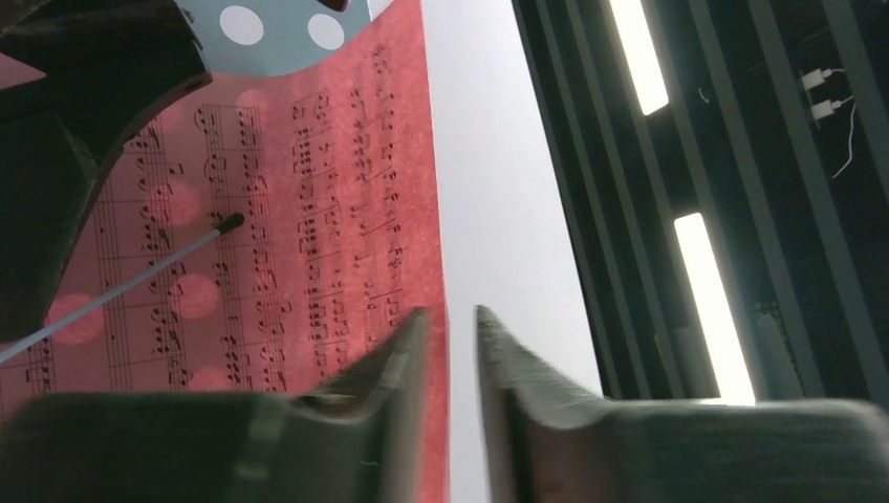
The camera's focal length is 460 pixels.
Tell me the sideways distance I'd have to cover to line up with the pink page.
With respect to the gripper tips, the lateral displacement of the pink page is 3.9 inches to the left.
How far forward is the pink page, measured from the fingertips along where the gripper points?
The remaining forward travel before the fingers are even with the pink page is 4.4 inches.
